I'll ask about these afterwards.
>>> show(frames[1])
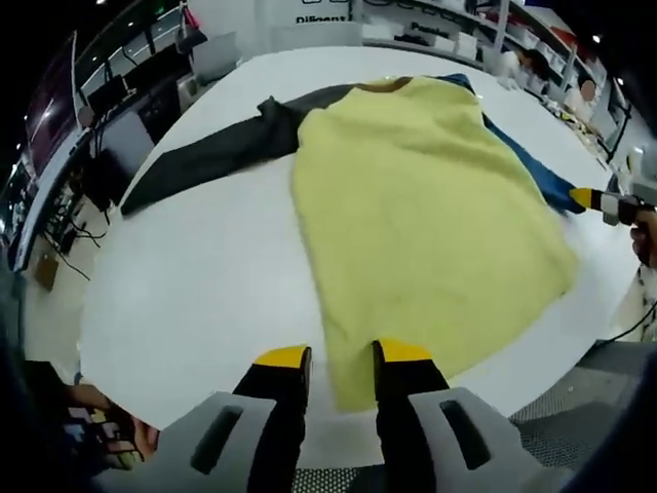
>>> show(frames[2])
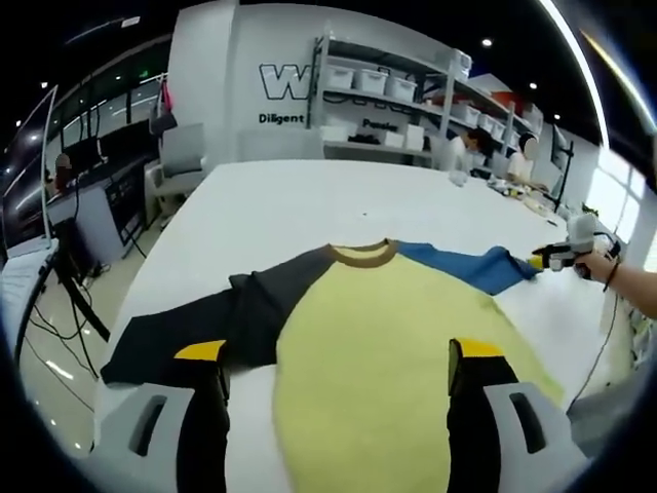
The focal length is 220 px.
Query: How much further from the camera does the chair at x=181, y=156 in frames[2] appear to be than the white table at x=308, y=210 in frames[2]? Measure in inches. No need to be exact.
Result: 42
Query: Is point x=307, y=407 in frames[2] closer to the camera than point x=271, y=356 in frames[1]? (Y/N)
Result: N
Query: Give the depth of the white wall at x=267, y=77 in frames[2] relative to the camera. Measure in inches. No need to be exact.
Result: 72
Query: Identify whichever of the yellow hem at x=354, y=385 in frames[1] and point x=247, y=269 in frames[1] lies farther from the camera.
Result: point x=247, y=269 in frames[1]
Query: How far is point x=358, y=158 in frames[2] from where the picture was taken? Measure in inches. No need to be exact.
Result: 101
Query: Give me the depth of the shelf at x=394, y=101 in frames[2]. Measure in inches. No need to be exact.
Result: 72
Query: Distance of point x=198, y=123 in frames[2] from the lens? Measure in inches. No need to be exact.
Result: 60
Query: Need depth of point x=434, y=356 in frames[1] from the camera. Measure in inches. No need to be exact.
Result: 5
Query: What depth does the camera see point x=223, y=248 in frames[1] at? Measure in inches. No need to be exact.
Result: 6
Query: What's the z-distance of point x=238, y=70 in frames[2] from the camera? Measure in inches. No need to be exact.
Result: 66
